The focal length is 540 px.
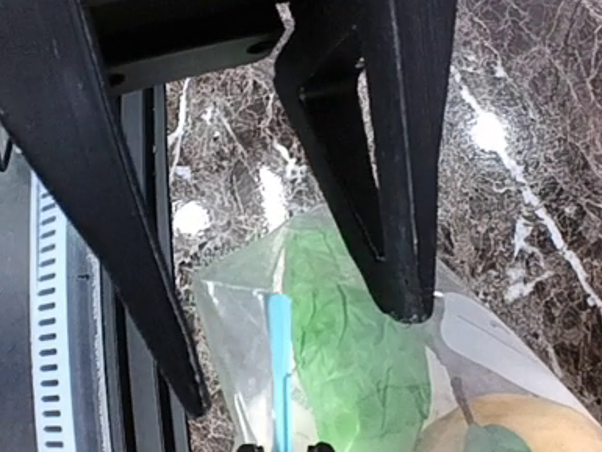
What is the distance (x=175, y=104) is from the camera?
358mm

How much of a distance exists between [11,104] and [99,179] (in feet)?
0.057

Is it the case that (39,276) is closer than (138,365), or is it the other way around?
(138,365)

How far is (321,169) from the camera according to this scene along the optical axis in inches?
4.95

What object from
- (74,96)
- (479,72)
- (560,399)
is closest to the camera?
(74,96)

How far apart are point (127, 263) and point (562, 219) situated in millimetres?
239

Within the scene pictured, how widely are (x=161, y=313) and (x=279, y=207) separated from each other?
0.226m

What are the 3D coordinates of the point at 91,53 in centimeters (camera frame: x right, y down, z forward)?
(-3.0, -2.4, 6.9)

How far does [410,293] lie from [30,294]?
33.9 centimetres

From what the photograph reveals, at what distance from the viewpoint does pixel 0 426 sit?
34.0cm

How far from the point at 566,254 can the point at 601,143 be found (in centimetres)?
6.5

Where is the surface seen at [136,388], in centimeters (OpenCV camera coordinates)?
(-10.1, 10.2, 31.2)

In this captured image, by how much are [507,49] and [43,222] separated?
343 mm

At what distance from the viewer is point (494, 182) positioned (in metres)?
0.273

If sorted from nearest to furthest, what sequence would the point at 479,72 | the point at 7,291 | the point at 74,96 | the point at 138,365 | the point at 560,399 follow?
the point at 74,96
the point at 560,399
the point at 479,72
the point at 138,365
the point at 7,291

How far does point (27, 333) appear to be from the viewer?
13.81 inches

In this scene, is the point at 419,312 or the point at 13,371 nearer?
the point at 419,312

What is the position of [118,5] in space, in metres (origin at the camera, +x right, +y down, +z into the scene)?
(-0.037, -0.044, 0.098)

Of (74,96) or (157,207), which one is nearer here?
(74,96)

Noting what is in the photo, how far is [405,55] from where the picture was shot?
0.090 metres

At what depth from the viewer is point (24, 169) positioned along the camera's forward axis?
1.291ft

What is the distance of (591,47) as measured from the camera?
27.1 centimetres

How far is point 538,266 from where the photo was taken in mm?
255
